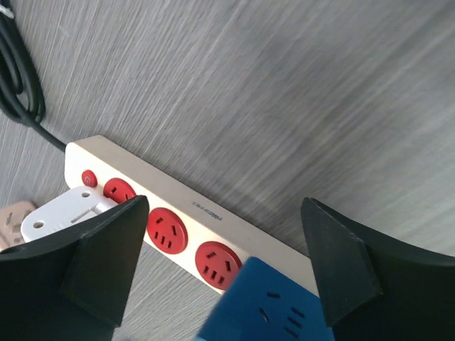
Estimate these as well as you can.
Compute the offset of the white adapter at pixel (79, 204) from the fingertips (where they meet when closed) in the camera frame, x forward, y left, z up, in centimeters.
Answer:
(5.4, 10.7, -0.7)
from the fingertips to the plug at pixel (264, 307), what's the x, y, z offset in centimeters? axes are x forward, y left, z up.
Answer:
(-0.8, -2.1, -5.2)
